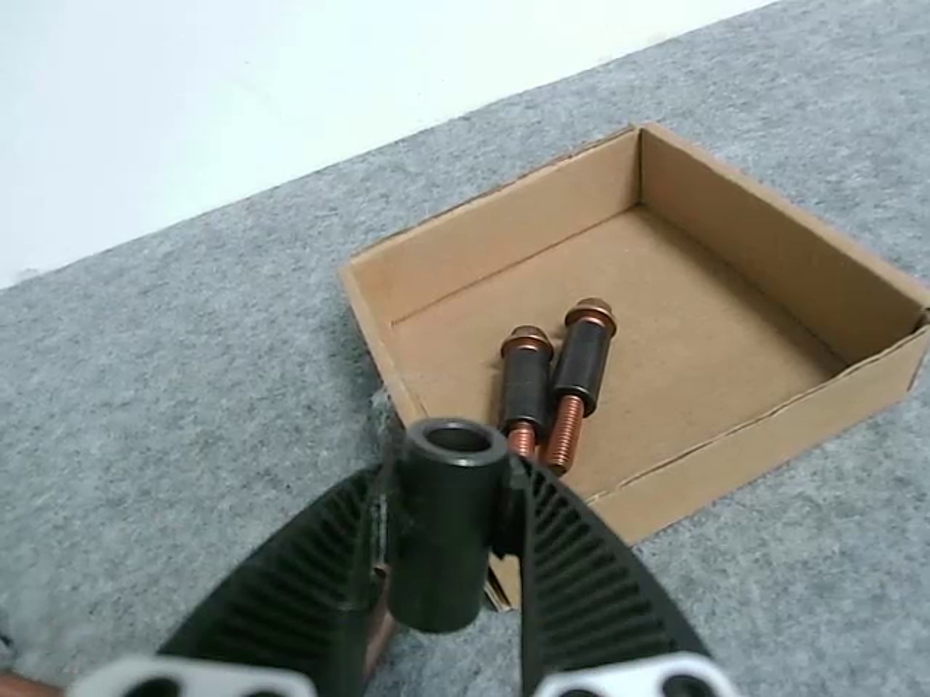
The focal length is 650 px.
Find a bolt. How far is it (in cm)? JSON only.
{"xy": [589, 320], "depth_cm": 25.6}
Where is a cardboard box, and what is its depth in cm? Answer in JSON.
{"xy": [766, 334], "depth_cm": 24.6}
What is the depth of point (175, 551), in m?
0.244
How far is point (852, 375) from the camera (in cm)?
19.0
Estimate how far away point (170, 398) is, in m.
0.308
